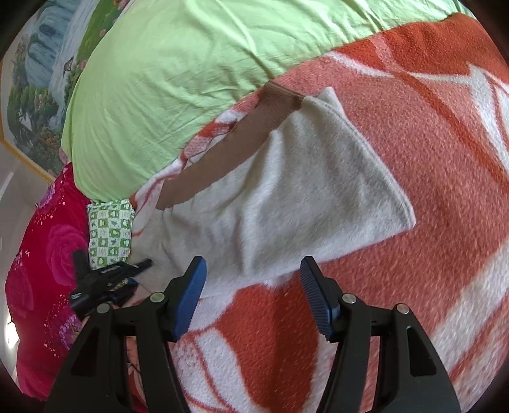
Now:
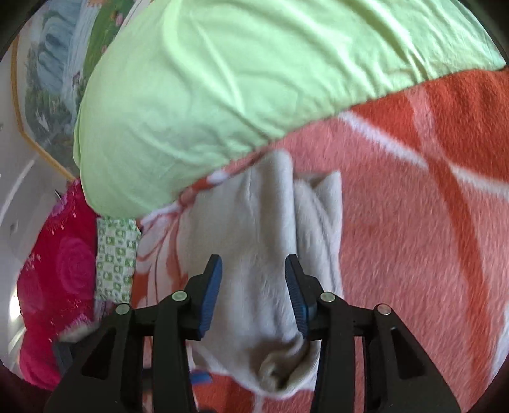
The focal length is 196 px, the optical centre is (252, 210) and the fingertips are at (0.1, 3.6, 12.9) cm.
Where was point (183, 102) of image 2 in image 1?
[204, 47]
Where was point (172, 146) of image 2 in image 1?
[186, 90]
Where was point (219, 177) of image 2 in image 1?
[229, 116]
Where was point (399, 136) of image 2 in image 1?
[369, 63]
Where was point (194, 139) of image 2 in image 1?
[209, 81]
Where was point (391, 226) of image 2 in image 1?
[380, 103]
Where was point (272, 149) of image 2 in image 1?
[276, 83]
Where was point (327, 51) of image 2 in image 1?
[312, 14]
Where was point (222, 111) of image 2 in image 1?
[238, 52]
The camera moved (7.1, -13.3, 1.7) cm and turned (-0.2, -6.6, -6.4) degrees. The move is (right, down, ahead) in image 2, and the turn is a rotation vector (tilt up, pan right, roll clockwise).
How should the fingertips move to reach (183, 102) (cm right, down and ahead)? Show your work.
Match in image 1: (204, 47)
Lens distortion: large, but it mostly cancels out here
With the camera's turn undone = (204, 47) rotated by (0.2, 6.6, 6.4) degrees = (245, 45)
Shift in x = 245 - 183 = 62 px
Pixels from centre = 245 - 252 = -7 px
Depth = (focal length × move right - pixels from centre × move ahead) / shift = (196 × 7.1 - (-7) × 1.7) / 62 = (1391.6 - (-11.9)) / 62 = 1403.5 / 62 = 22.6 cm
Right of the camera ≈ -9.4 cm
Down from the camera ≈ -14.8 cm
From the fingertips = (right, down, depth) - fingertips = (-9.4, -14.8, 22.6) - (0.1, 3.6, 12.9) = (-9.5, -18.4, 9.7) cm
Would the fingertips close on that exact spot? no
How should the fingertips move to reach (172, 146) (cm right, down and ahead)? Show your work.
Match in image 1: (186, 90)
Lens distortion: too large to triangulate
Depth by eye ≈ 30.1 cm
Right of the camera ≈ -13.6 cm
Down from the camera ≈ -10.9 cm
From the fingertips = (right, down, depth) - fingertips = (-13.6, -10.9, 30.1) - (0.1, 3.6, 12.9) = (-13.7, -14.5, 17.2) cm
Would the fingertips close on that exact spot? no
